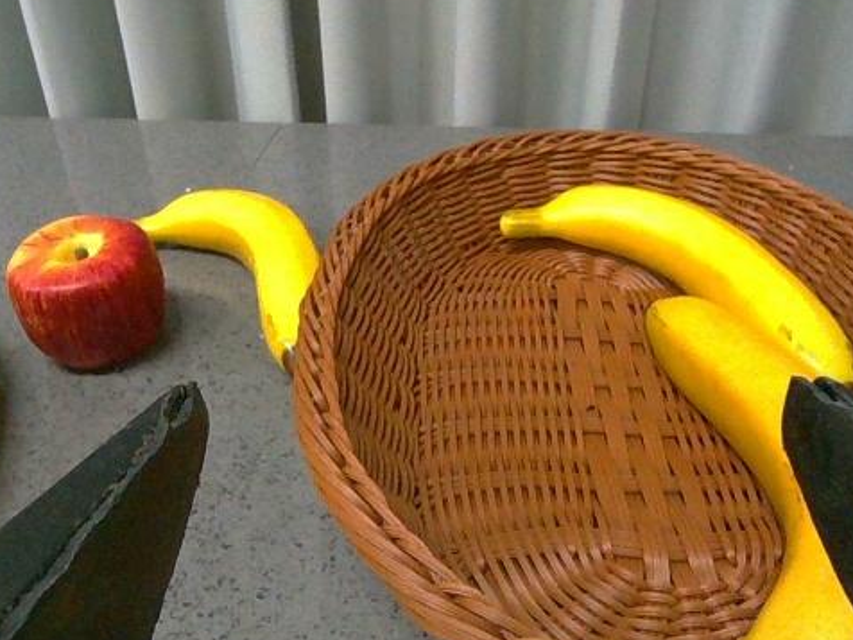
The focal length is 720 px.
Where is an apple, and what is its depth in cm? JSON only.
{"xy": [85, 275], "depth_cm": 32.5}
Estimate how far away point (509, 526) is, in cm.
25.6
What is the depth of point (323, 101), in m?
0.659
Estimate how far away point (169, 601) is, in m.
0.244
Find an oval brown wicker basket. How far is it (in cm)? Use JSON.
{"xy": [547, 506], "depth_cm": 26.3}
